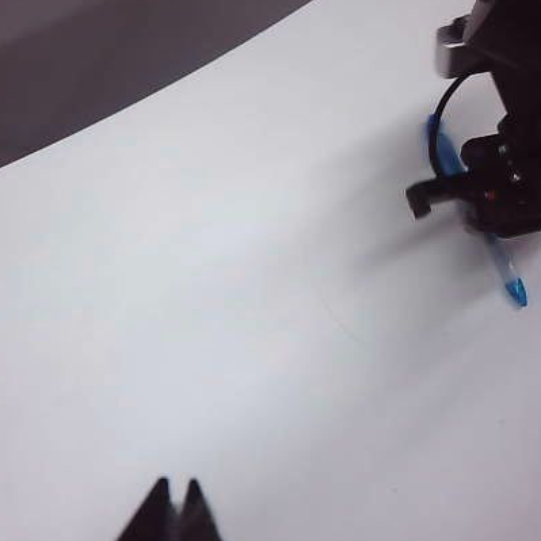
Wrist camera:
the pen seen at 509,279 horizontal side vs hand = Right
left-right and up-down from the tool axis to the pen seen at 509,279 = 19cm to the right, 13cm down
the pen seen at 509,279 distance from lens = 41cm
